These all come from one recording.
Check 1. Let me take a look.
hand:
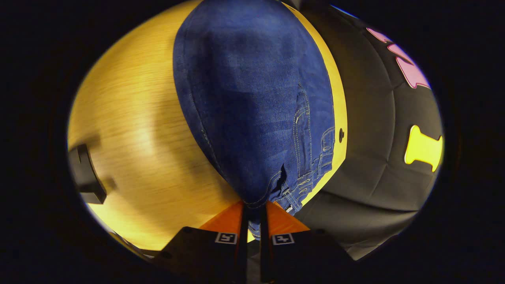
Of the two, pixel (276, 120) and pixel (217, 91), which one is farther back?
pixel (276, 120)
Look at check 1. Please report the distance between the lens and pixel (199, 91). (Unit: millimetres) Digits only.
76
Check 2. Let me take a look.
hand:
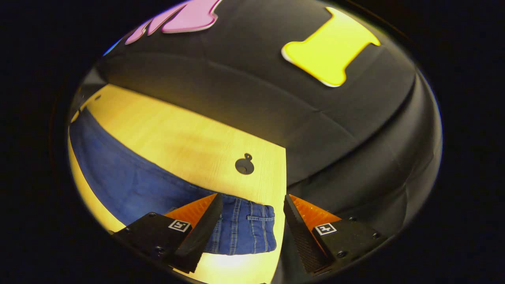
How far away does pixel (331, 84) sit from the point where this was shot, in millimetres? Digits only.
187
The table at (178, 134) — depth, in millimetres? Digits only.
315
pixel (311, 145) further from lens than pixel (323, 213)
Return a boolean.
True
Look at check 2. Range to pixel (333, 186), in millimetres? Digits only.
411
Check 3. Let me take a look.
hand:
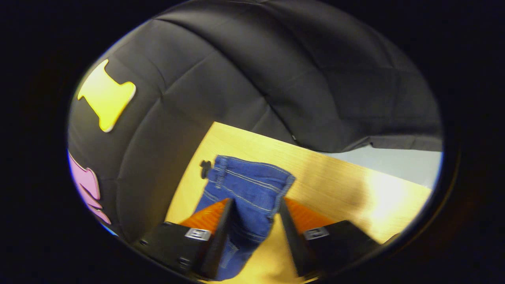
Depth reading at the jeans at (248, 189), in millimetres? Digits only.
139
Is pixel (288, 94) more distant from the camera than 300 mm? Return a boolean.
True
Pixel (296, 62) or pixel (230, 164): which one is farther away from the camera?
pixel (296, 62)
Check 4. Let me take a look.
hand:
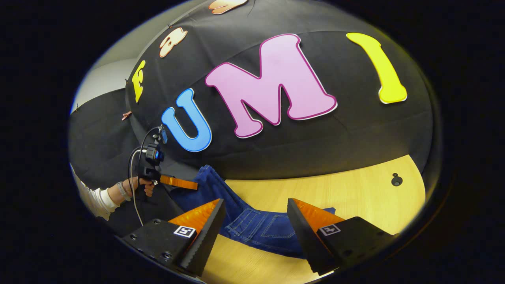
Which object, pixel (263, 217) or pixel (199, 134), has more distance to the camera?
pixel (199, 134)
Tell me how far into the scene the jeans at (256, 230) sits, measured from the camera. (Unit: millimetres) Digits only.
339
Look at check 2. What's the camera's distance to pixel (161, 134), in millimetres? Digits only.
289
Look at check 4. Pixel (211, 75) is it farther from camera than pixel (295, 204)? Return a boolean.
True
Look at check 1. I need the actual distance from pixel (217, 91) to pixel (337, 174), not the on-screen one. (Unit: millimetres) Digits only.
602
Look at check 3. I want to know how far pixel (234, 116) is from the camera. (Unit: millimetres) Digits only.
451
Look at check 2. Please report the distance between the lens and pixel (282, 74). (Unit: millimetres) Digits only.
193
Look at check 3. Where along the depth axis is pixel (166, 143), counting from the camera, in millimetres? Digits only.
306
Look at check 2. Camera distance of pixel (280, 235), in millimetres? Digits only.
215
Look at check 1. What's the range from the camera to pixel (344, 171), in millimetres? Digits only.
441
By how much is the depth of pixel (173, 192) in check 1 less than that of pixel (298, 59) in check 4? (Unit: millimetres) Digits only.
171
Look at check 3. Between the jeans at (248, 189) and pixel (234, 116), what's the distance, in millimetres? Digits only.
366
